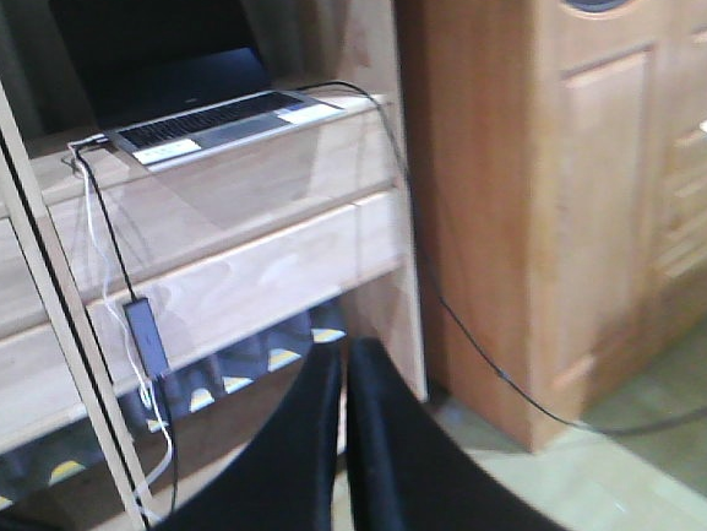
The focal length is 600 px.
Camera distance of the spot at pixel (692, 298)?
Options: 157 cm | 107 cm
157 cm
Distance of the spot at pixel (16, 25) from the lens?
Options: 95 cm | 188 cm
95 cm
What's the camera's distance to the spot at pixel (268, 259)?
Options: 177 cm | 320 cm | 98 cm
98 cm
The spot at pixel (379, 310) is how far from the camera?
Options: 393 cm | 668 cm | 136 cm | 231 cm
136 cm
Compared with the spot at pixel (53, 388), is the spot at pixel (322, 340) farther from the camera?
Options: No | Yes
Yes
